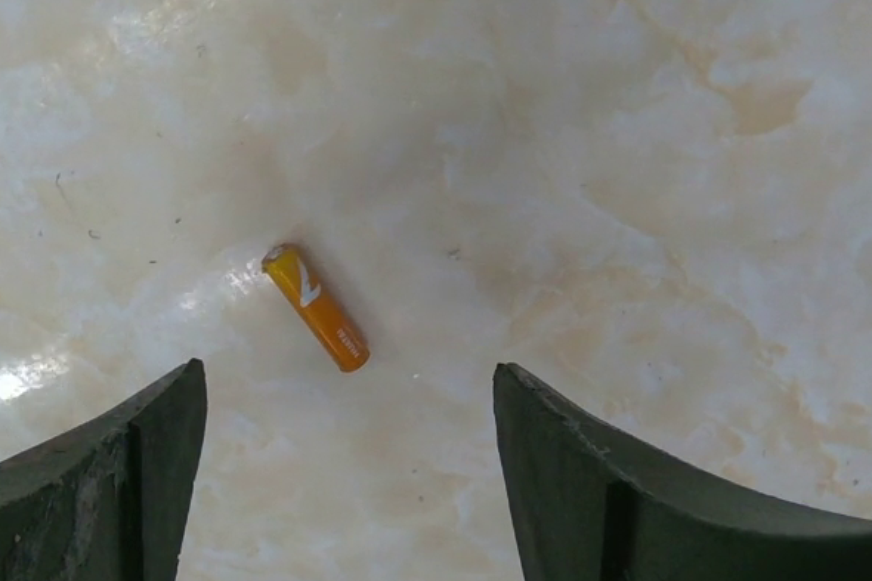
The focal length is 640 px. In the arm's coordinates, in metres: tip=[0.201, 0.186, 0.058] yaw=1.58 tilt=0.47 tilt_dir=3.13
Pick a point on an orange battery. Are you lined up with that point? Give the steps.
Orange battery: at (284, 263)
Where the gripper would land: (349, 296)
Gap right in the image: about -0.018 m
Gap up in the image: about 0.013 m
Image right, in the arm's axes = (cos(yaw), sin(yaw)) = (cos(1.58), sin(1.58)) = (-0.009, 1.000)
Image up, in the arm's axes = (-sin(yaw), cos(yaw)) = (-1.000, -0.009)
Move = gap right * image right + gap up * image up = -0.018 * (-0.009, 1.000) + 0.013 * (-1.000, -0.009) = (-0.013, -0.018) m
Target = tip + move = (0.201, 0.186) + (-0.013, -0.018) = (0.188, 0.168) m
Distance to move = sqrt((-0.013)^2 + (-0.018)^2) = 0.022 m
Lined up (within 0.02 m)? 0.022 >= 0.02, so no
